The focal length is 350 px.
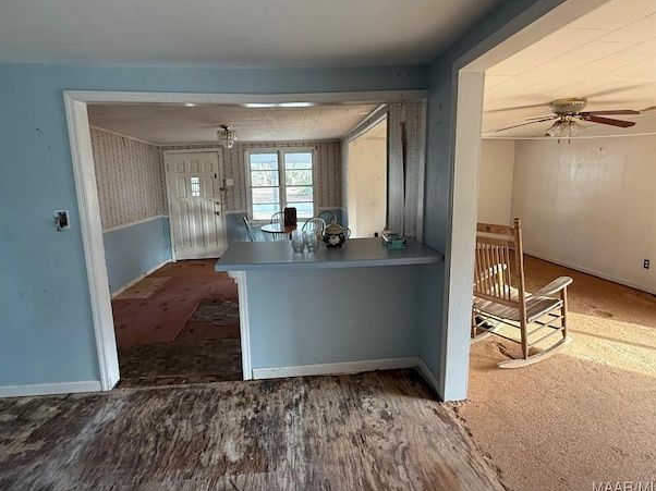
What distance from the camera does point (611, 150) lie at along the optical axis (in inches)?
176

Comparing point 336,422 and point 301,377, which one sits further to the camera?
point 301,377

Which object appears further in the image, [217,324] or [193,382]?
[217,324]

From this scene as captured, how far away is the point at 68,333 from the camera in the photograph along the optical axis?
7.51 ft

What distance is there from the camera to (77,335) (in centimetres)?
230

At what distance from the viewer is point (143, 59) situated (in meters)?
1.96

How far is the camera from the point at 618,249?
4442 millimetres

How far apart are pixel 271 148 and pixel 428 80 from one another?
13.8 ft

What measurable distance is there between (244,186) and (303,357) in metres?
4.29

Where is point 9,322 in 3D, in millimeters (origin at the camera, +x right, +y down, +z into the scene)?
(-2033, 493, 2231)

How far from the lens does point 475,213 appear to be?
1.98 m

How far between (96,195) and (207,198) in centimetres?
391

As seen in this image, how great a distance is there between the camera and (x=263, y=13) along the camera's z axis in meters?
1.45

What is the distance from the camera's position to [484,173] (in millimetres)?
6223

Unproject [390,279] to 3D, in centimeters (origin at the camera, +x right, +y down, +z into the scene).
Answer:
(44, 24, 253)

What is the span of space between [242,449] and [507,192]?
6111 millimetres

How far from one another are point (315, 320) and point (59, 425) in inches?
64.2

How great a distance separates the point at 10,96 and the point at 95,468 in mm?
2097

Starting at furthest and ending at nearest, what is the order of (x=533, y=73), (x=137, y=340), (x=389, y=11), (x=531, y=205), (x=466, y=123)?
(x=531, y=205)
(x=137, y=340)
(x=533, y=73)
(x=466, y=123)
(x=389, y=11)

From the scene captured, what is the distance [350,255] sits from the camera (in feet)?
7.28

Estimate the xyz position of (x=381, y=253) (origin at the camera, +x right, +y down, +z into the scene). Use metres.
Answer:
(0.34, 0.05, 2.24)

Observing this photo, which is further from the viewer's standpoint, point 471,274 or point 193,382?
point 193,382

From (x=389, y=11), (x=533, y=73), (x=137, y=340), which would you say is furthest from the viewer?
(x=137, y=340)
